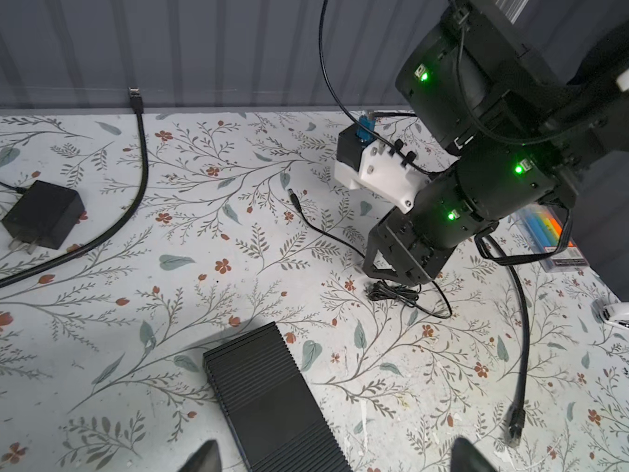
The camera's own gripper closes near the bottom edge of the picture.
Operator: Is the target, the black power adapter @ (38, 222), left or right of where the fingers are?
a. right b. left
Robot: b
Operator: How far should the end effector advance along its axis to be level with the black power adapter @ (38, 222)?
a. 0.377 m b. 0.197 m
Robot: b
